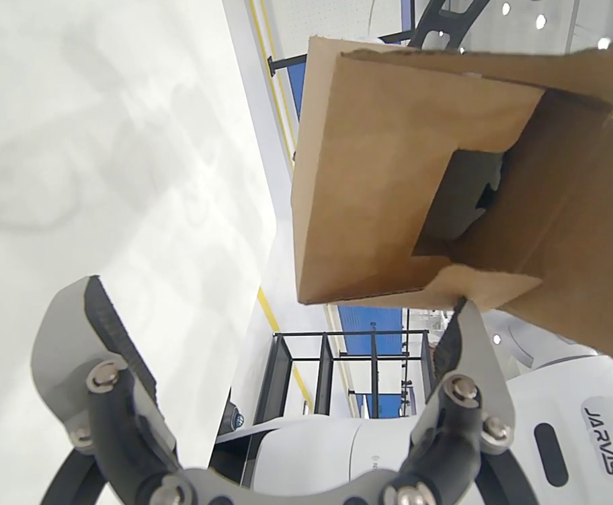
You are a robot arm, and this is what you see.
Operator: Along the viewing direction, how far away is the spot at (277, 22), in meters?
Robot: 2.653 m
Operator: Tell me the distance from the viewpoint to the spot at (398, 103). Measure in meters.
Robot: 0.086 m
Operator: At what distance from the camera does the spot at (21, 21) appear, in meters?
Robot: 0.193 m
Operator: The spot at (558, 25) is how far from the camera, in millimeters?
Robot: 4062 mm
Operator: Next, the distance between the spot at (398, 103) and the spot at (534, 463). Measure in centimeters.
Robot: 44.4 cm
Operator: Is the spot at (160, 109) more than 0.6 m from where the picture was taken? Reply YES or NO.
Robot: NO
